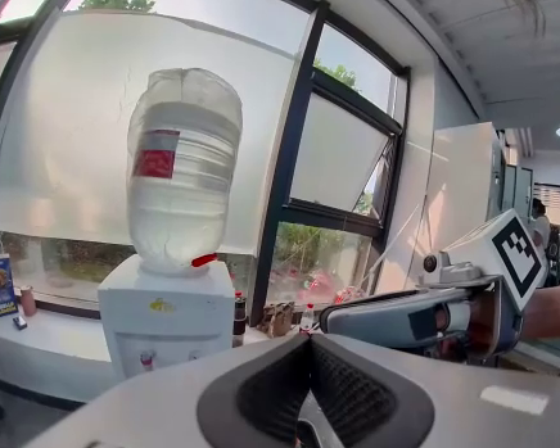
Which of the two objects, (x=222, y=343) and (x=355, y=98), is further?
(x=355, y=98)

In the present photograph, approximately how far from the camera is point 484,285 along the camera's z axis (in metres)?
0.089

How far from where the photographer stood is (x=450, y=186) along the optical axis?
0.932m

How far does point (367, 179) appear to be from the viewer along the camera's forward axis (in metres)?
1.341

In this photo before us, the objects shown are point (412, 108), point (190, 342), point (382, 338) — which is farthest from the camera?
point (412, 108)

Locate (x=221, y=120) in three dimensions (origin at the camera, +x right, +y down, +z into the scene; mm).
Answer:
(-134, -233, 414)

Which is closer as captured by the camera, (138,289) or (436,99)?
(138,289)

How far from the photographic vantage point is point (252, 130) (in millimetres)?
998

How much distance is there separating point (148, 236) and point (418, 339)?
18.19 inches

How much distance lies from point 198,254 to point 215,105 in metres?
0.337

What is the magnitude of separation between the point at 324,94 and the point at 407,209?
0.962 meters

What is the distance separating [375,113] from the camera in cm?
118.7

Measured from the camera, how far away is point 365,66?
4.092 ft

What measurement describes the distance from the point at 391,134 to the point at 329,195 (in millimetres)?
765

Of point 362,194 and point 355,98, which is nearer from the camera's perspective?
point 355,98

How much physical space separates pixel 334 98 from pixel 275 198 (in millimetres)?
767

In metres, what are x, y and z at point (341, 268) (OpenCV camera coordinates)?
(0.497, 0.368, 1.503)

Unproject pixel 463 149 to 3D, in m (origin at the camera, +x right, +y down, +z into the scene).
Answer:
(1.108, -0.503, 0.863)

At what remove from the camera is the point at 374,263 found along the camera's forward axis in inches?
54.13

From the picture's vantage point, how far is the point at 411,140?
4.051 feet

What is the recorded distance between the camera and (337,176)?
4.034 feet

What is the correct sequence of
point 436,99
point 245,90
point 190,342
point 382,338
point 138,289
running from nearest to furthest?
1. point 382,338
2. point 138,289
3. point 190,342
4. point 245,90
5. point 436,99

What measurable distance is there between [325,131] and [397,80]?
1.074 meters
